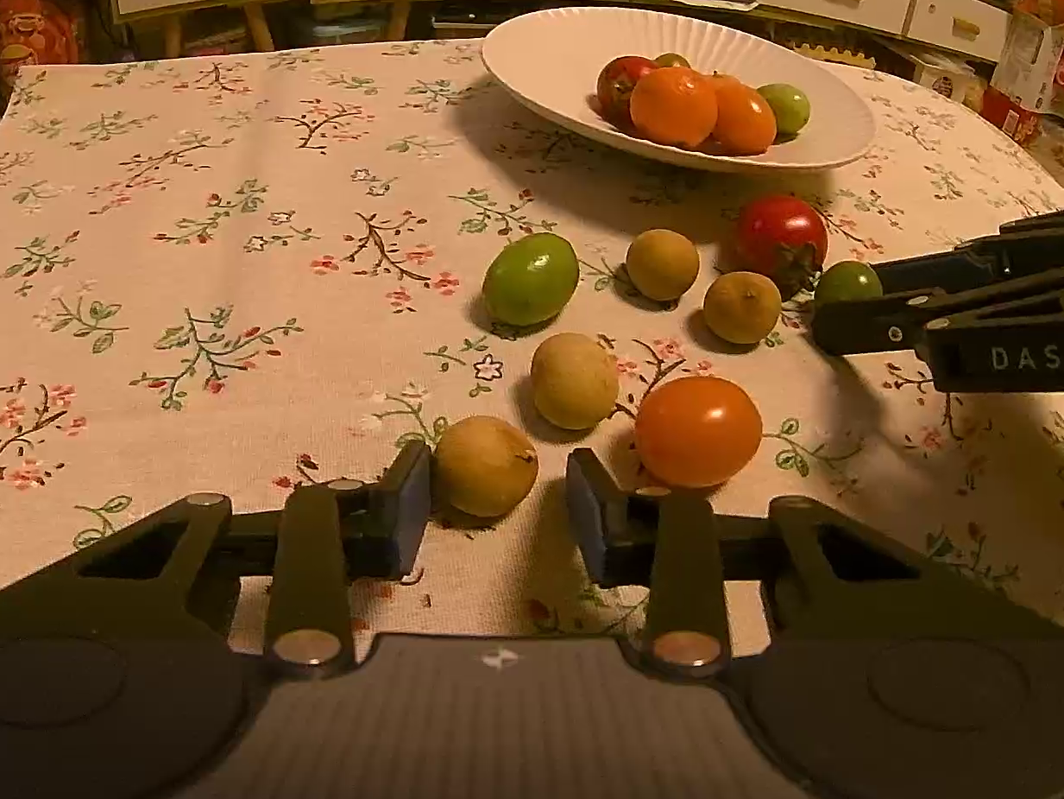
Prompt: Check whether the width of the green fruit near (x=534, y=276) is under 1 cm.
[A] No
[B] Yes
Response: [A] No

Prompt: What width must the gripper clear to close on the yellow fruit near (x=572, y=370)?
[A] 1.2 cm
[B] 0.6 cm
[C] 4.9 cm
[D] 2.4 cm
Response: [D] 2.4 cm

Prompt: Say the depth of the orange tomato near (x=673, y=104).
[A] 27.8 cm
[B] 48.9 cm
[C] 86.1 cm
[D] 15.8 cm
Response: [A] 27.8 cm

